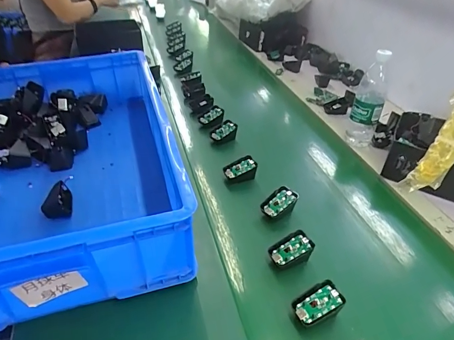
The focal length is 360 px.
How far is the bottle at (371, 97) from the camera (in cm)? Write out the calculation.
Edges: (384, 49), (356, 146)
Physical span ≈ 24.1 cm
Apparent span = √((384 − 356)² + (146 − 49)²) = 101 px
Depth = focal length × physical span / apparent span = 360 × 24.1 / 101 = 85.9 cm
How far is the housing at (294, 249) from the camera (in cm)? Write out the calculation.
Edges: (273, 263), (310, 239)
Physical span ≈ 7.2 cm
Apparent span = √((310 − 273)² + (263 − 239)²) = 44 px
Depth = focal length × physical span / apparent span = 360 × 7.2 / 44 = 58.9 cm
